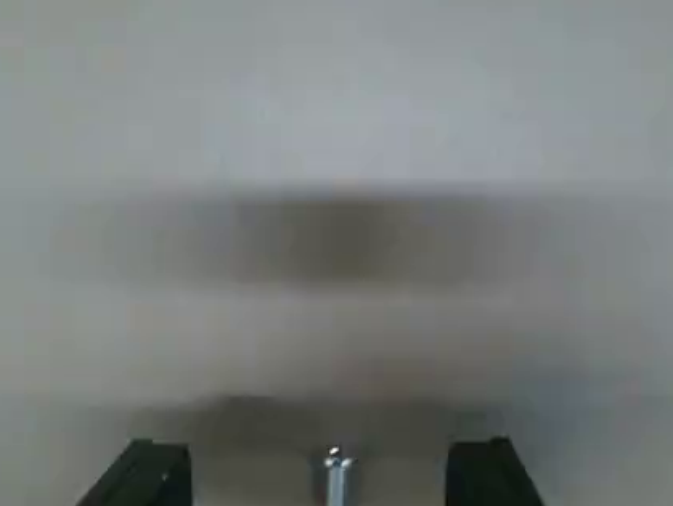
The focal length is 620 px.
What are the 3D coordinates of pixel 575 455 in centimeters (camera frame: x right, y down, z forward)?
(8.0, 6.8, 20.3)

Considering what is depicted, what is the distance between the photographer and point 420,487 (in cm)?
20.7

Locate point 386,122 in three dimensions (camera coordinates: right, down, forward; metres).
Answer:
(0.016, -0.041, 0.195)

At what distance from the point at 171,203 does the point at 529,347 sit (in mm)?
125

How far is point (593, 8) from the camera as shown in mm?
188

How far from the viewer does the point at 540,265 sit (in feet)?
0.647

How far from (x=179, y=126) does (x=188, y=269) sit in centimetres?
4.6

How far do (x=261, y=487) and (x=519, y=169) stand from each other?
13.6 centimetres

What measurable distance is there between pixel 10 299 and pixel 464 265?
0.149 m

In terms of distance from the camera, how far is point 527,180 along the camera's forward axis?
19.5 cm

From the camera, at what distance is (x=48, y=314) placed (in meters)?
0.208

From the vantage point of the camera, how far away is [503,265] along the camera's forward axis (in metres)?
0.198

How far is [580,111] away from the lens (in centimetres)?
19.1

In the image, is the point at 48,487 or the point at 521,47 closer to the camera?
the point at 521,47

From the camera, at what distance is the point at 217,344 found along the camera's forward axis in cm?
20.5

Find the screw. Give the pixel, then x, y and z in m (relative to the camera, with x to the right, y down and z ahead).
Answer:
[334,490], at (0.000, 0.080, 0.209)
